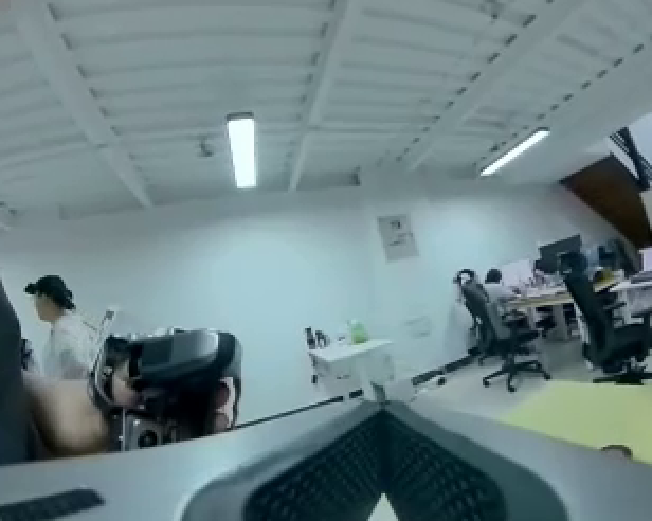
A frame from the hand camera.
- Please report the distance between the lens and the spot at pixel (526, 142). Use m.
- 3.08 m.
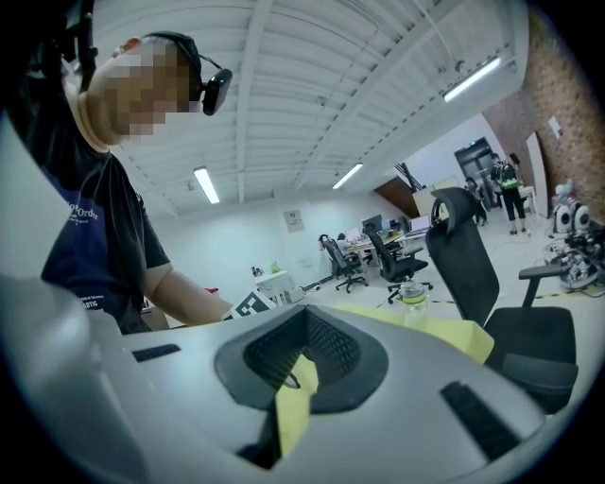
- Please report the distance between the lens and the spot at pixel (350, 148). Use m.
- 2.91 m.
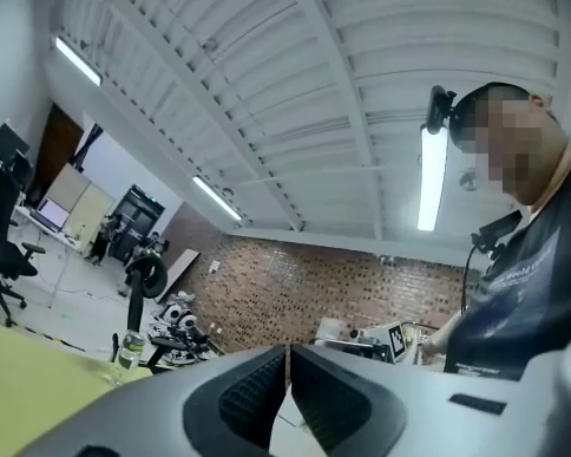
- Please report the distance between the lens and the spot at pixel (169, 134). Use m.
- 2.70 m.
